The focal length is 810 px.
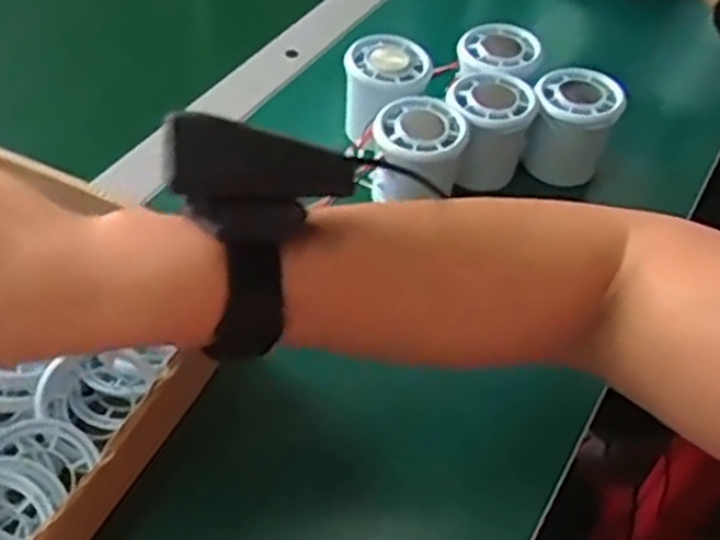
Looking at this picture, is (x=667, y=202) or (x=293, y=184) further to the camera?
(x=667, y=202)

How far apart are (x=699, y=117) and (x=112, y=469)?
0.591m

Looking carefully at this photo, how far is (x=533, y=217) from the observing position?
0.367 m

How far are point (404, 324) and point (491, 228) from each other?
0.056 metres

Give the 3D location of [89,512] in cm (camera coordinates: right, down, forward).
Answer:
(-10.6, 9.5, 31.2)

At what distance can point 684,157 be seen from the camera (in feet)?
2.453

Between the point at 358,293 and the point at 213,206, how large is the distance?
0.243ft

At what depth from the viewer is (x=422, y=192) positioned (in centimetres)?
51.0

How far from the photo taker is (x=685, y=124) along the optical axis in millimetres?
717

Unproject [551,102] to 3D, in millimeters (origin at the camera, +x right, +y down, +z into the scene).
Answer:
(121, -106, 517)

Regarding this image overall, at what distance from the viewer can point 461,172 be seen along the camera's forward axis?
531mm

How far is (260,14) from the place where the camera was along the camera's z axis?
113.2 cm

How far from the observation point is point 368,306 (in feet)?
1.116

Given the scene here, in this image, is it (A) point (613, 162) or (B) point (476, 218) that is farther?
(A) point (613, 162)

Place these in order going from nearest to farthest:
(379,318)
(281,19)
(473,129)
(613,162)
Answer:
(379,318)
(473,129)
(613,162)
(281,19)

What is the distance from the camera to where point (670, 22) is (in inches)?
29.21

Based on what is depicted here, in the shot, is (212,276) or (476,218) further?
(476,218)

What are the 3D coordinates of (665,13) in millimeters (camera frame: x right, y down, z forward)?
(274, -230, 738)

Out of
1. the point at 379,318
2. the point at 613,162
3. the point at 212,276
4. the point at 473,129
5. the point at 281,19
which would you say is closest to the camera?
the point at 212,276

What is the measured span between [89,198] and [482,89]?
0.256m

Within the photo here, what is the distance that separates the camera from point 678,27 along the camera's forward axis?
0.742 m

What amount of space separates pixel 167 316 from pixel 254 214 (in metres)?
0.050

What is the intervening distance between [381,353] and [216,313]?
0.282 ft
